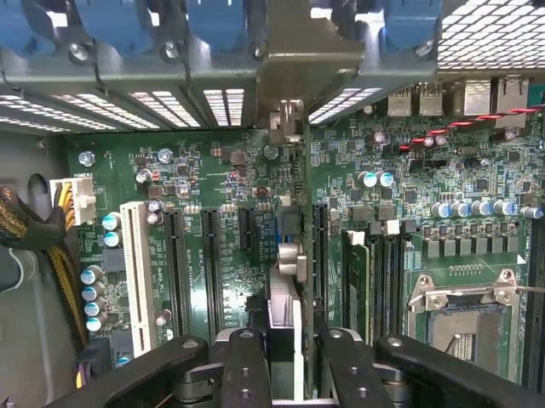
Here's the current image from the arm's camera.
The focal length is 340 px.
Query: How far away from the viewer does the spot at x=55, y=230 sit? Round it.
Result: The spot at x=55, y=230 is at a depth of 0.14 m.
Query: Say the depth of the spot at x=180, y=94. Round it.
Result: By my estimate, the spot at x=180, y=94 is 0.10 m from the camera.
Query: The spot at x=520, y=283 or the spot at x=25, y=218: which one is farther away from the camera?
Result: Of the spot at x=520, y=283 and the spot at x=25, y=218, the camera is farther from the spot at x=520, y=283.
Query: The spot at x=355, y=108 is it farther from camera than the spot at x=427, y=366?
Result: yes
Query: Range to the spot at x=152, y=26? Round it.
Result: The camera is separated from the spot at x=152, y=26 by 0.07 m.
